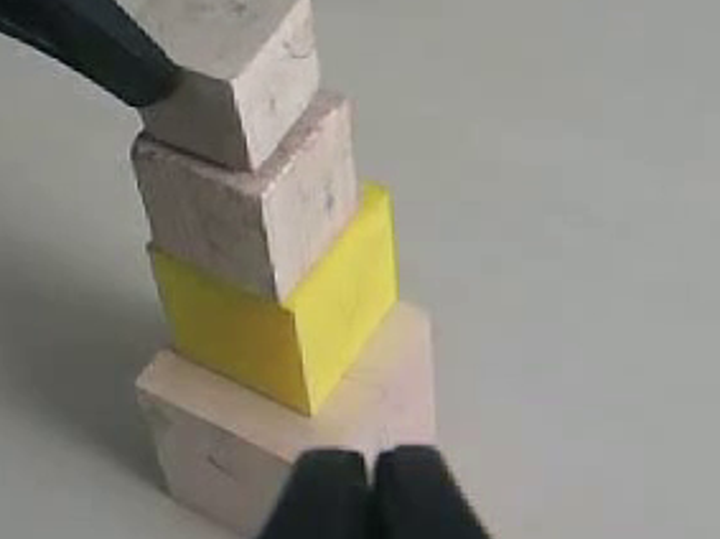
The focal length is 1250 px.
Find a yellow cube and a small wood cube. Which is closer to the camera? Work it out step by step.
Yellow cube: at (293, 349), depth ≈ 41.2 cm
Small wood cube: at (232, 26), depth ≈ 35.1 cm
Depths: 35.1 < 41.2
Closer to the camera: small wood cube
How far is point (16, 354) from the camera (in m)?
0.58
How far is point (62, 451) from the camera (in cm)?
54.0
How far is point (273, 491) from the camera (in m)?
0.45
